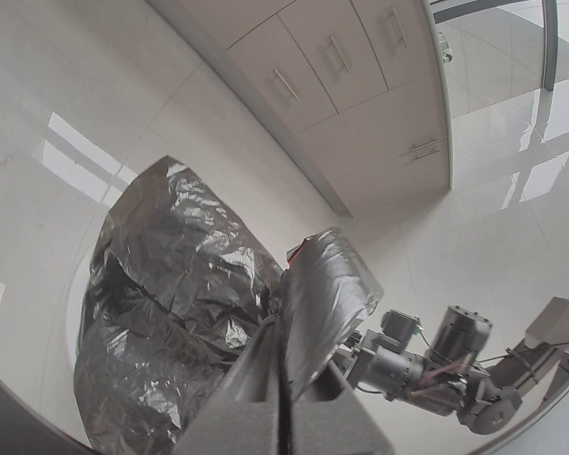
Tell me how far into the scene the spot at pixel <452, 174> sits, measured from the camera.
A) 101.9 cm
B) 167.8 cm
A) 101.9 cm
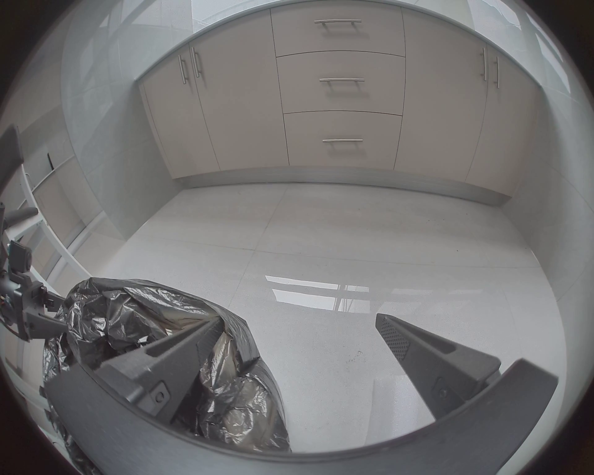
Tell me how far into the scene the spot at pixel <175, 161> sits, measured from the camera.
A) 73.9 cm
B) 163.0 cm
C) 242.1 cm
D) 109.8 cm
A) 73.9 cm
